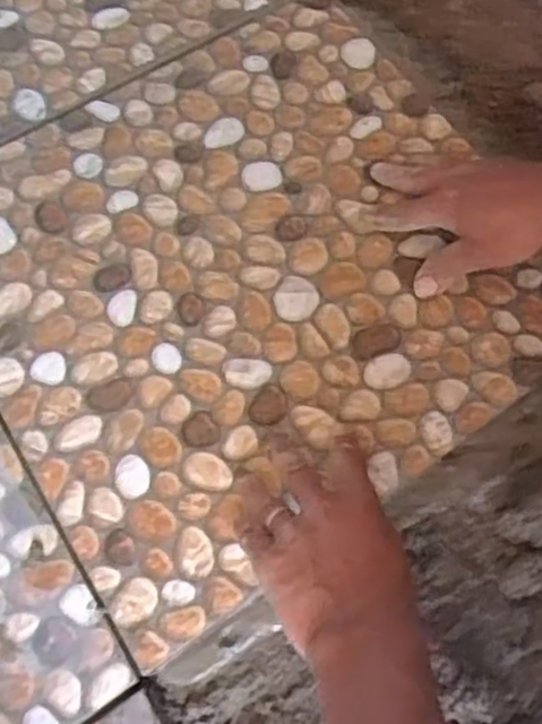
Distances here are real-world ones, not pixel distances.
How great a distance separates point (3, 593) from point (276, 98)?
40.9 centimetres

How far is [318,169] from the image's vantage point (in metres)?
0.596

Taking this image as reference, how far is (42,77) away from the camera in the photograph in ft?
2.142

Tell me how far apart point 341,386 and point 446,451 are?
0.273 ft

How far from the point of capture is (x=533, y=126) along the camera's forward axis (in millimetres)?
647

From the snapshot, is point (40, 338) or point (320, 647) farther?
point (40, 338)

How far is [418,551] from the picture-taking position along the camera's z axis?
1.601 ft

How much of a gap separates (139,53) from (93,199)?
0.146m

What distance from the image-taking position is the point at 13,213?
60.4 centimetres

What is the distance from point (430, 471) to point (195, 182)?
28.2 centimetres

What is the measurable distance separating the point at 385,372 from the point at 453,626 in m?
0.165

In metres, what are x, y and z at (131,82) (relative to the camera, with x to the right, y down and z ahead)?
(-0.115, -0.234, 0.641)

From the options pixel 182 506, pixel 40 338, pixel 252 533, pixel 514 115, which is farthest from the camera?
pixel 514 115

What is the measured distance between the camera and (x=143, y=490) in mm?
516

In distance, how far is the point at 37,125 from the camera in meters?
0.638

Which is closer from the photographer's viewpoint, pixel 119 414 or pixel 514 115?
pixel 119 414

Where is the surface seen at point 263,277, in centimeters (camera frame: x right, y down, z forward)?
(-0.5, -6.2, 56.3)

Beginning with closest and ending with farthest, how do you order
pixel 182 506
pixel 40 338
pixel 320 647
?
pixel 320 647 < pixel 182 506 < pixel 40 338

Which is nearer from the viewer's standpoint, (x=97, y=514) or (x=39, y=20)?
(x=97, y=514)

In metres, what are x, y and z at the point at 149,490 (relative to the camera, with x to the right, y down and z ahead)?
(-0.076, 0.081, 0.516)

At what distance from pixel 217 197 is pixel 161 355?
0.445 feet

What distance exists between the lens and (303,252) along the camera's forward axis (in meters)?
0.567

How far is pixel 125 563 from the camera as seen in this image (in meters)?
0.500
